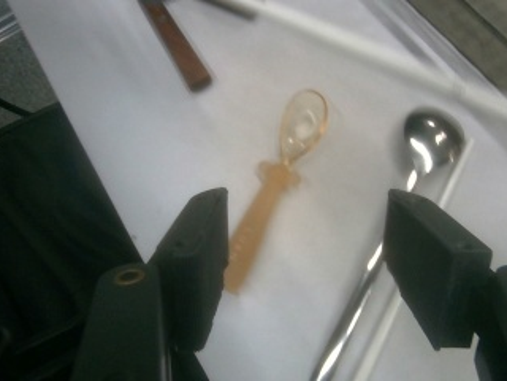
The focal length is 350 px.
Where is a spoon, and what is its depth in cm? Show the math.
Location: (304, 123)
Opposite edges: (229, 291), (317, 92)
Size in the image = √((317 - 229)² + (291 - 92)²) = 218 px
Real size ≈ 13.7 cm
Depth = focal length · real size / size in the image = 350 · 13.7 / 218 = 22.0 cm
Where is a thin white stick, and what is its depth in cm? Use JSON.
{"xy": [381, 332], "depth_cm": 18.7}
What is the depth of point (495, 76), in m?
0.220
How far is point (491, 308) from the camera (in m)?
0.066
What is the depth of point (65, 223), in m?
0.261
